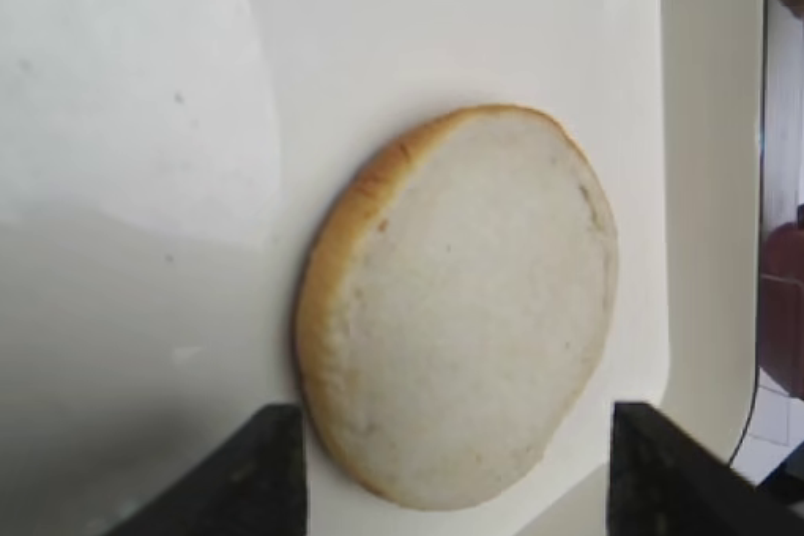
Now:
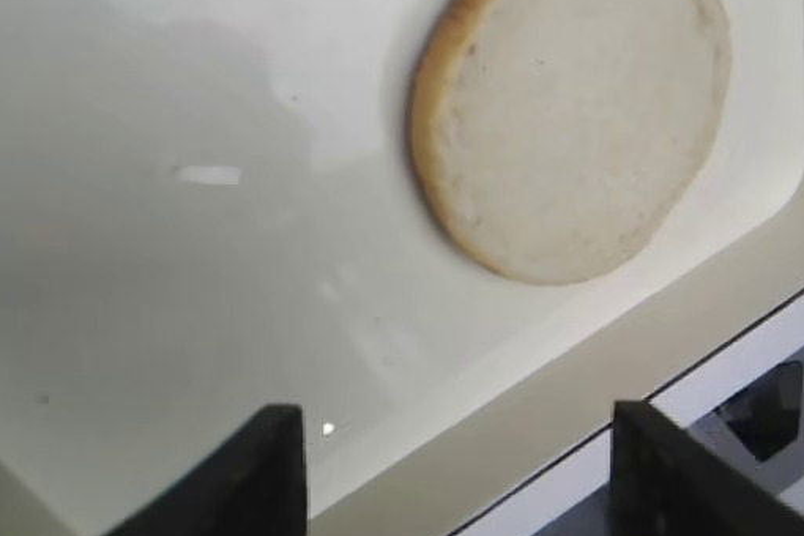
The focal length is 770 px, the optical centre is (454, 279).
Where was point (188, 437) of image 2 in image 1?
out of view
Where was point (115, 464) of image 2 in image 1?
out of view
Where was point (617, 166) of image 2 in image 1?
[515, 369]
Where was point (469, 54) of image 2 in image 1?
[379, 230]
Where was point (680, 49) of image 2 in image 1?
[576, 252]
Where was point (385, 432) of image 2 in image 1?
out of view
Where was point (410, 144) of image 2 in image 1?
[294, 330]
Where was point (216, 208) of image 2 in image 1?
[31, 400]
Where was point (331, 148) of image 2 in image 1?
[199, 329]
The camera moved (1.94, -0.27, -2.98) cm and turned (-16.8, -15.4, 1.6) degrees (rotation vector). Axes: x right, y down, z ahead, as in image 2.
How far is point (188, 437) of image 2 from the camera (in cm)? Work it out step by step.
Same point in image 1: out of view, so can't triangulate
Depth by eye ≈ 18.4 cm
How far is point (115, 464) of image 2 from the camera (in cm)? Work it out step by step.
Same point in image 1: out of view, so can't triangulate
Depth by eye ≈ 17.8 cm
